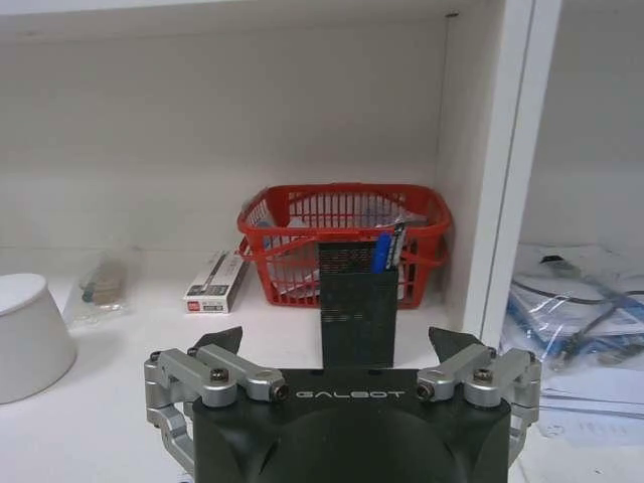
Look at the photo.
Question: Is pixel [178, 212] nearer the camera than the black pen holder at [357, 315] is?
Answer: nope

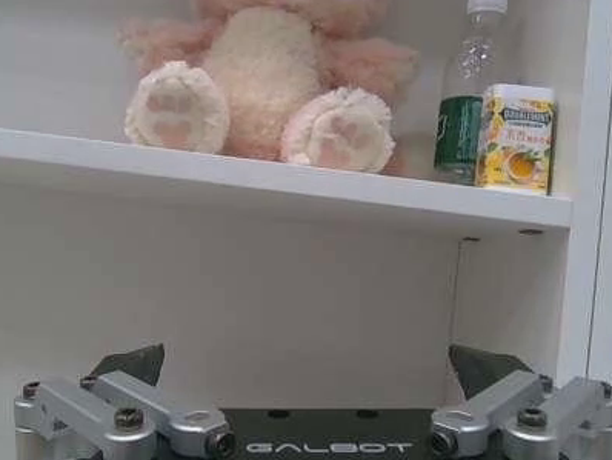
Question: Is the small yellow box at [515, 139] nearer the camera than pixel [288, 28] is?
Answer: yep

